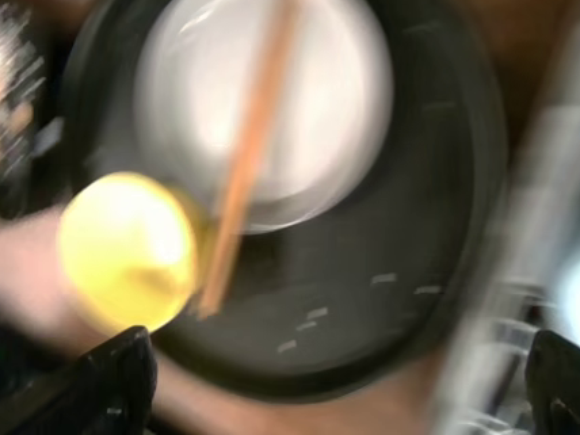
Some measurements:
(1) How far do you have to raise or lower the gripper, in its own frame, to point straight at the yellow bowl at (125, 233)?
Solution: down 4.5 inches
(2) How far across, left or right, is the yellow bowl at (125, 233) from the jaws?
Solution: left 6.9 inches
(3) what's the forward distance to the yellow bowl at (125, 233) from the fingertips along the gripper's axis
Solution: ~9.6 inches
